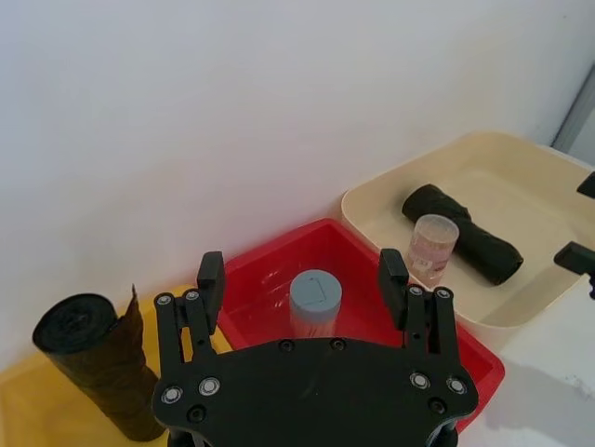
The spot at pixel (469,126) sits 56.8 centimetres from the camera.
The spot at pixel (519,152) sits 58.1 centimetres from the camera.
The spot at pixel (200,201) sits 35.6 centimetres from the camera.
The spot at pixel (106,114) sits 26.5 centimetres from the camera.
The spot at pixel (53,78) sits 23.5 centimetres from the camera.
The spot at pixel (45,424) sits 33.6 centimetres from the camera.
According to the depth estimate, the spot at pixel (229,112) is 32.1 centimetres from the camera.
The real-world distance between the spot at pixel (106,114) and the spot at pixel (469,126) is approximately 51.2 centimetres.
